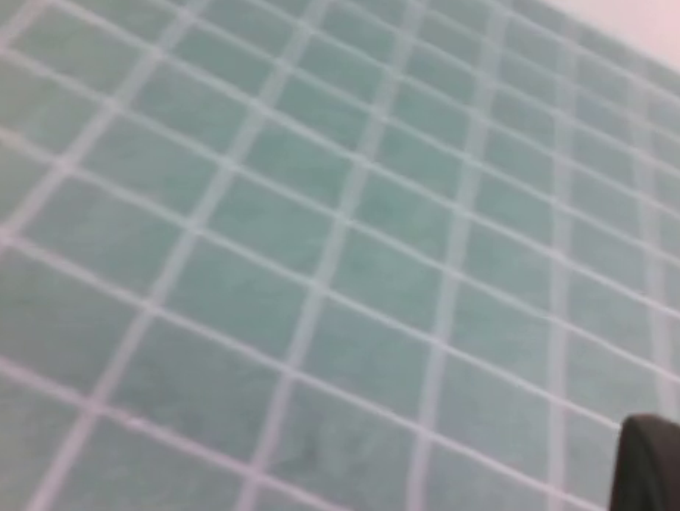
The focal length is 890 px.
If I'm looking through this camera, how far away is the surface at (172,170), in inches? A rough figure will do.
13

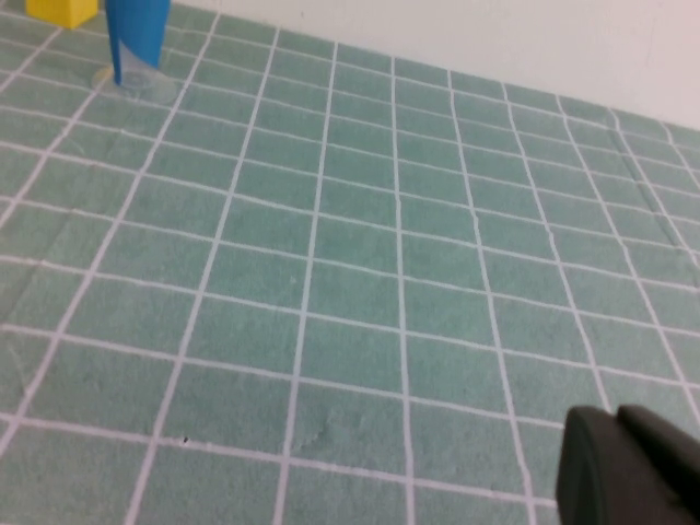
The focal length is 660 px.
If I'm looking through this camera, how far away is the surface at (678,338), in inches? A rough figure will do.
14

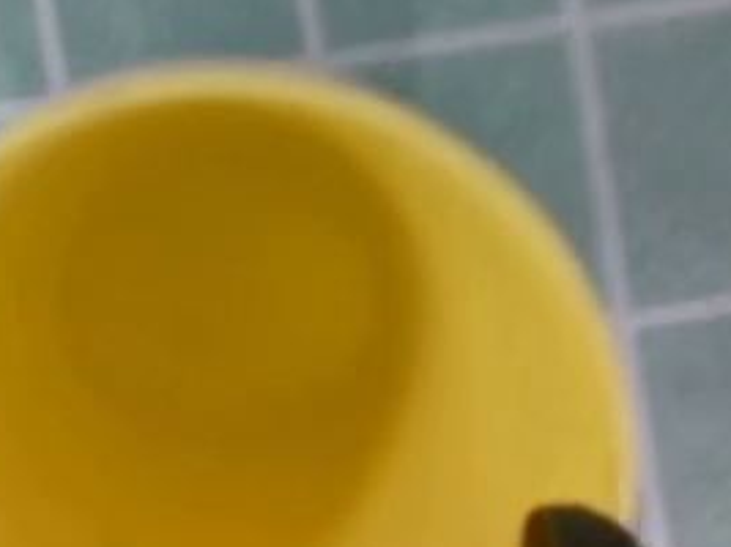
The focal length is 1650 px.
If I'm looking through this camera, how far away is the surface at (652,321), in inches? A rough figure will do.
10

